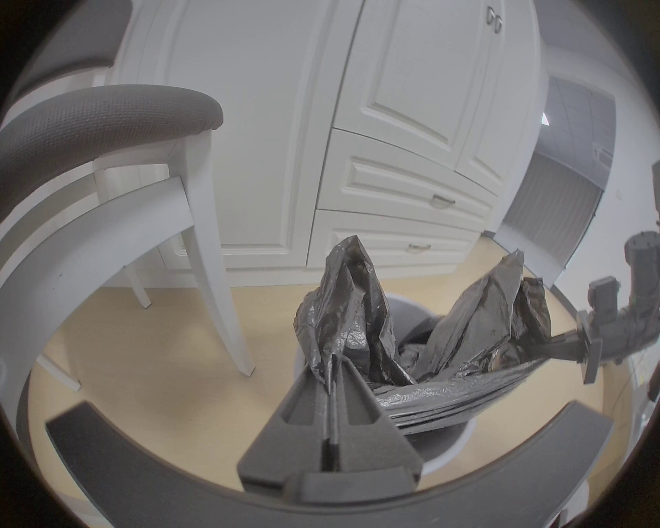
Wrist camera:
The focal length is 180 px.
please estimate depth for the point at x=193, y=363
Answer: 30.6 cm
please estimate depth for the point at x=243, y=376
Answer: 32.0 cm
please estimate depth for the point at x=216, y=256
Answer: 15.1 cm
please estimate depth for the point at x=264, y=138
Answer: 28.4 cm
